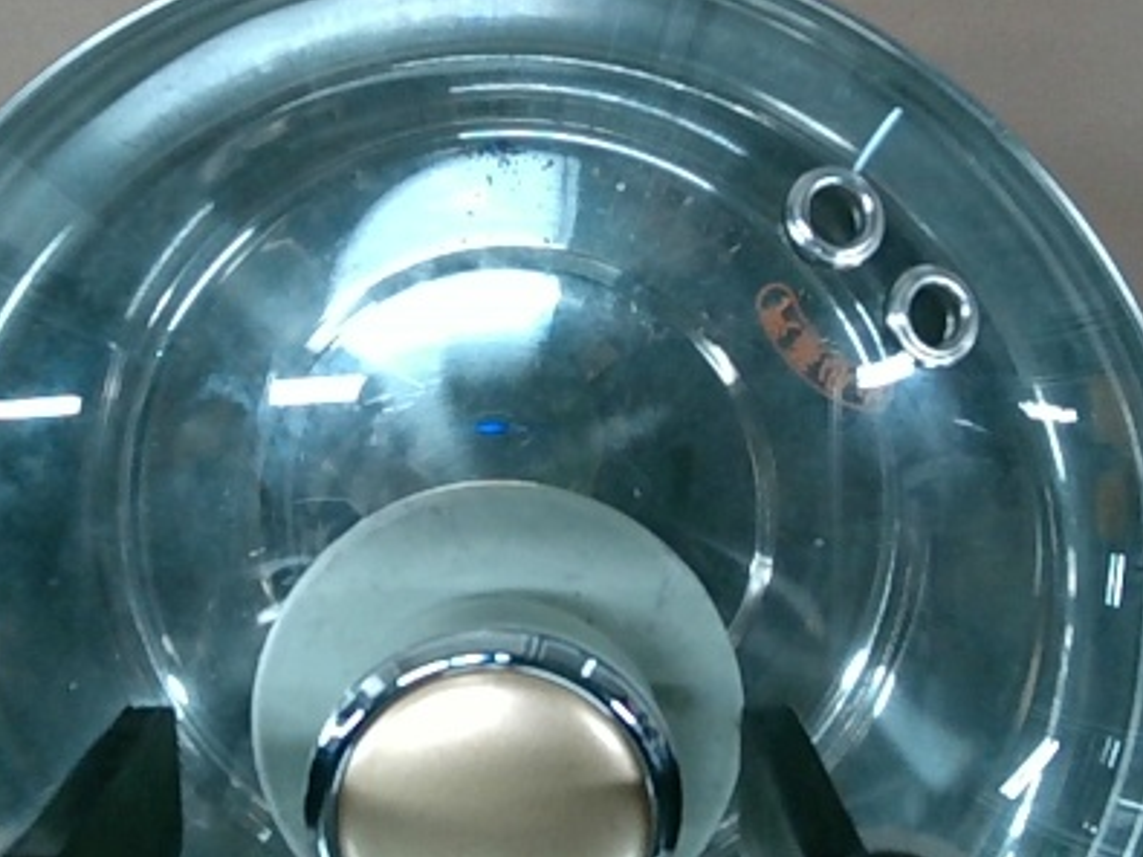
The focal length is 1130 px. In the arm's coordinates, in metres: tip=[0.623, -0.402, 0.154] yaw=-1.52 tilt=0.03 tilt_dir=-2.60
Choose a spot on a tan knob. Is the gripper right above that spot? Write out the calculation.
Tan knob: at (484, 817)
Where the gripper would land: (459, 743)
Gap right in the picture ~ 0.004 m
Gap up in the picture ~ 0.009 m, ignoring height (the point only appears below the landing spot because of the viewpoint)
Picture right, in the arm's axes = (cos(yaw), sin(yaw)) = (cos(-1.52), sin(-1.52)) = (0.051, -0.999)
Picture up, in the arm's axes = (-sin(yaw), cos(yaw)) = (0.999, 0.051)
Move = gap right * picture right + gap up * picture up = 0.004 * (0.051, -0.999) + 0.009 * (0.999, 0.051) = (0.009, -0.004) m
Target = tip + move = (0.623, -0.402) + (0.009, -0.004) = (0.632, -0.406) m
Length of the move = sqrt(0.009**2 + (-0.004)**2) = 0.010 m
Lined up (within 0.02 m)? 0.010 < 0.02, so yes
